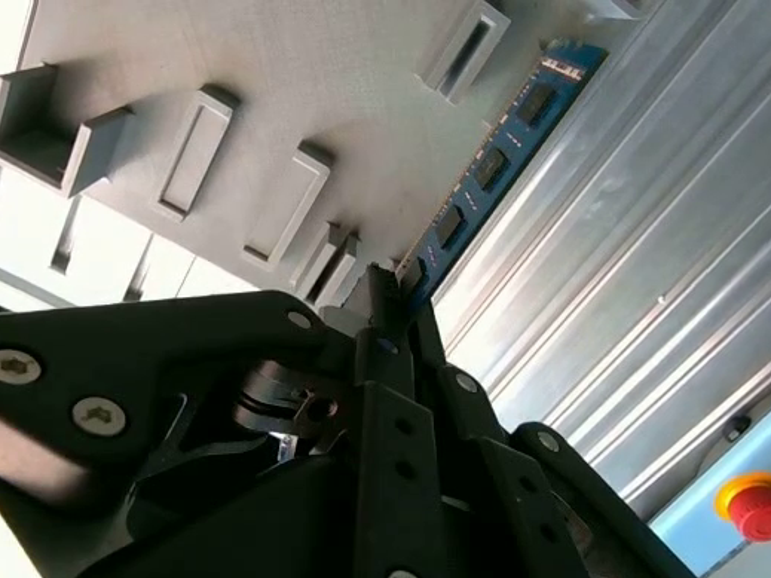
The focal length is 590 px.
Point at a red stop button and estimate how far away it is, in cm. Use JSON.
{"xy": [762, 510], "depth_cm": 30.0}
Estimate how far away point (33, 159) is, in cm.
23.9
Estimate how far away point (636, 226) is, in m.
0.279
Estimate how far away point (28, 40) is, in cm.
24.4
